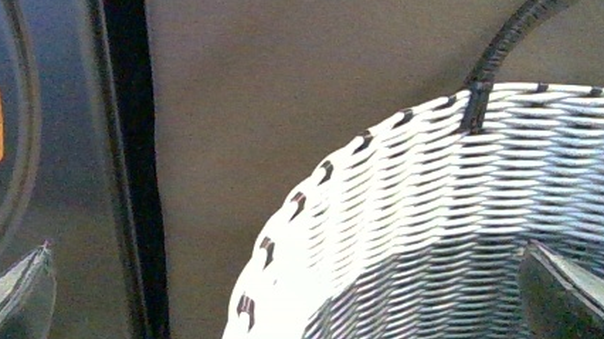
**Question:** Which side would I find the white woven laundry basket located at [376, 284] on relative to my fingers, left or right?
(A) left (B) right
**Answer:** B

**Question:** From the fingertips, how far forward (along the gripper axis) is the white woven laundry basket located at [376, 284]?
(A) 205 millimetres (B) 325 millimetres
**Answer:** A

